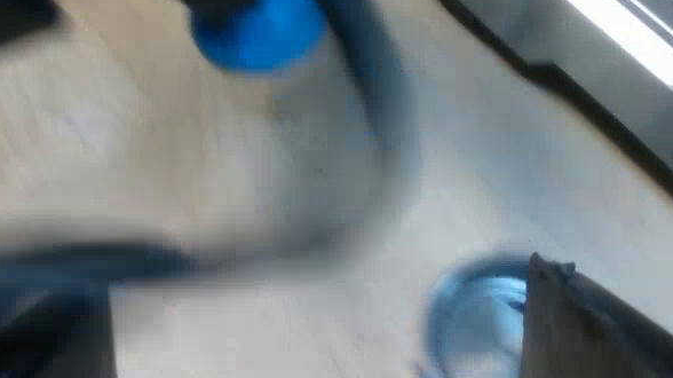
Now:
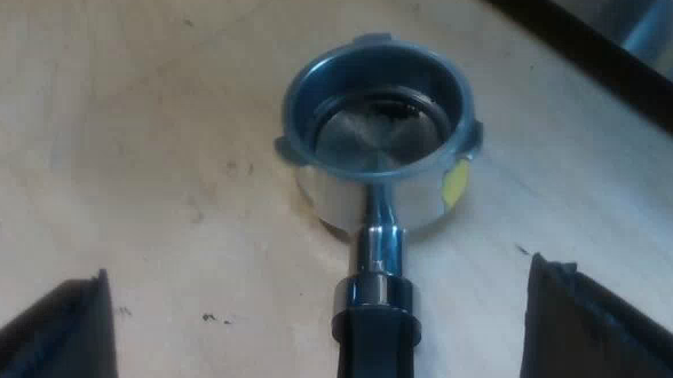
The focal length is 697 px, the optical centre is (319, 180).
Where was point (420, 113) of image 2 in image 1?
hidden
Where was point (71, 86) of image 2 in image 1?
[197, 237]
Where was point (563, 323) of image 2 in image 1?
on the gripper
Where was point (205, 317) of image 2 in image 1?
out of view
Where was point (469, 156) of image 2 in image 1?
out of view
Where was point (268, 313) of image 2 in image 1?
out of view
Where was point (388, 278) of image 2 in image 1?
out of view
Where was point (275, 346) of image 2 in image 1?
out of view
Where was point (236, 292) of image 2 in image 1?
out of view
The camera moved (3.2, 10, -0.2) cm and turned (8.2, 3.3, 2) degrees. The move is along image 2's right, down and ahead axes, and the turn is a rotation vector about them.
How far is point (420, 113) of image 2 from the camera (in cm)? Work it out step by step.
In image 1: hidden, so can't triangulate
Depth ≈ 24.0 cm
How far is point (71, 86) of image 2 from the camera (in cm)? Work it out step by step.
In image 1: (197, 237)
Lens distortion: small
Corrected for the turn = (197, 237) rotated by (-8.2, -3.3, -2) degrees = (156, 346)
Shift in y = 346 - 86 = 260 px
Pixels from centre = 346 - 180 = 166 px
Depth = (focal length * move down - pixels from centre * move ahead) / shift = (697 * 10 - 166 * (-0.2)) / 260 = (6970 - (-33.2)) / 260 = 7003.2 / 260 = 26.9 cm
